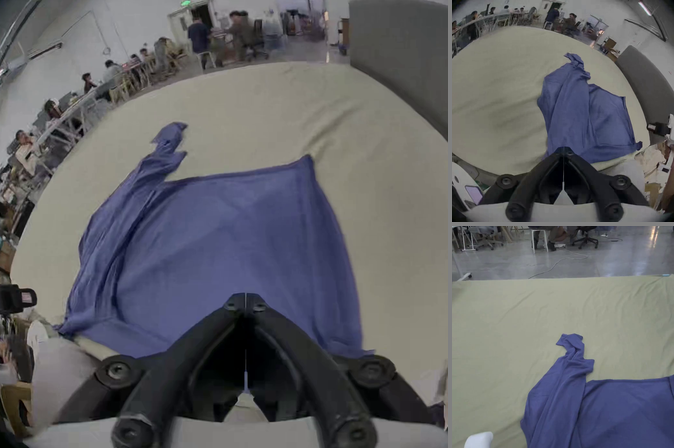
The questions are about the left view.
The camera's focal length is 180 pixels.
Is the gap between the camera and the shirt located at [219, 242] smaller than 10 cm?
no

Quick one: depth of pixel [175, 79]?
324.6 cm

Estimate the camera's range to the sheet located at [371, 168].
27.9 cm

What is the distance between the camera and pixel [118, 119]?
91.0 cm

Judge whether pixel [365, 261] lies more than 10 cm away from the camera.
yes

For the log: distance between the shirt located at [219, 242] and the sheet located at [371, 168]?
33.5 cm

